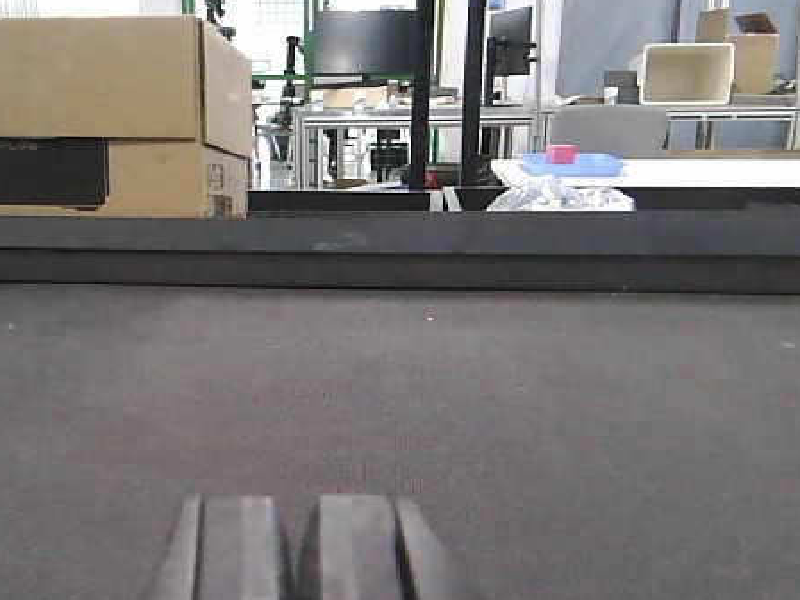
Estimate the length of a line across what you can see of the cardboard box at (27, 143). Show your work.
True size ≈ 20.5 cm
Opposite edges: (27, 20), (27, 213)
Apparent size = 213 − 20 = 193 px
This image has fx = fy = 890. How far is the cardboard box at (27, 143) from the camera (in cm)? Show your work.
Distance = focal length × true size ÷ apparent size = 890 × 20.5 ÷ 193 = 94.5 cm
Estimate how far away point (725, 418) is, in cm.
60.8
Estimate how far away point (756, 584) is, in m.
0.42
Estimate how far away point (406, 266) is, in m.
0.94
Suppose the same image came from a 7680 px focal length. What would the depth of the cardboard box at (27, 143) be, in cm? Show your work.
Distance = focal length × true size ÷ apparent size = 7680 × 20.5 ÷ 193 = 815.8 cm
